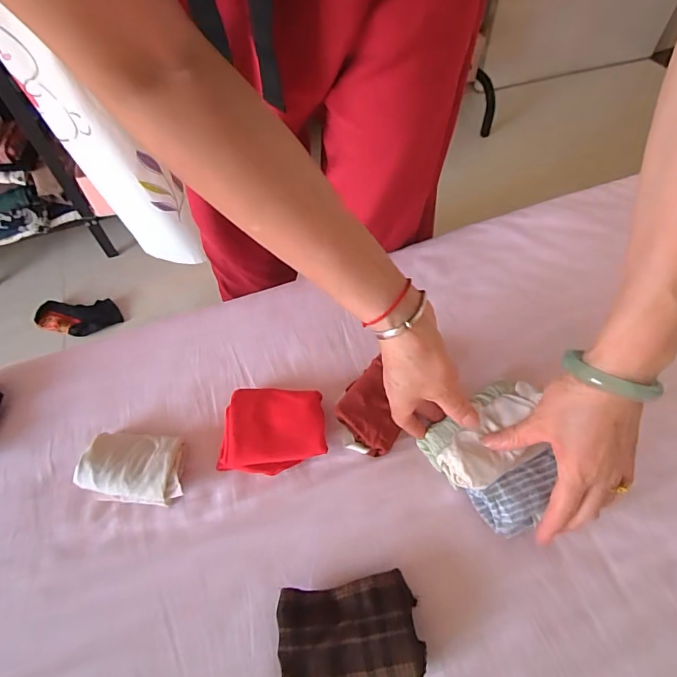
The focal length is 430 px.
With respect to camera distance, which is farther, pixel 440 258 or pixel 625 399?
pixel 440 258

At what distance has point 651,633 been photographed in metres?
0.333

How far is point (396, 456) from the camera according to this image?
1.381 ft

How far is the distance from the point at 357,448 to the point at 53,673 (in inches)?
11.75

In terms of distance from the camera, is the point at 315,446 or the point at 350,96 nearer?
the point at 315,446

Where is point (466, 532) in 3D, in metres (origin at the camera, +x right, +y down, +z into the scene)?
(0.114, 0.172, 0.379)

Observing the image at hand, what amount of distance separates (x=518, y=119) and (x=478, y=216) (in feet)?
1.501

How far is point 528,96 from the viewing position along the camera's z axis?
75.48 inches

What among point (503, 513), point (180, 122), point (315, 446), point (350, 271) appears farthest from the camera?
point (315, 446)

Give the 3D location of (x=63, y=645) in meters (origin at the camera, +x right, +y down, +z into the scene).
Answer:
(-0.222, 0.247, 0.345)

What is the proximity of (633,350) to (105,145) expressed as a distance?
3.010 feet

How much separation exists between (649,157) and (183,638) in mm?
483

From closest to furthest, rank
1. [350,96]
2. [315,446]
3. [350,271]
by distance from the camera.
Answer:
[350,271]
[315,446]
[350,96]

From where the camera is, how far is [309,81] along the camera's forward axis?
0.439 meters

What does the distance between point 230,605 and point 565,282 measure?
504 millimetres

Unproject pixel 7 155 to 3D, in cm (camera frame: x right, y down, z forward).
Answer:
(-77.8, -43.0, 100.6)

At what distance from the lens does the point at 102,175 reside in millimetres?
875

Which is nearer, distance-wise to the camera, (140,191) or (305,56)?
(305,56)

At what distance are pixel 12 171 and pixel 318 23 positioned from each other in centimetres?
101.3

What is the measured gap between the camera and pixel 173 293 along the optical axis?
3.821 ft

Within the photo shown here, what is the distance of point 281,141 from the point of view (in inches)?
10.93

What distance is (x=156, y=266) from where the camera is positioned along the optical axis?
119.2 cm

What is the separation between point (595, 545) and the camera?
1.212ft
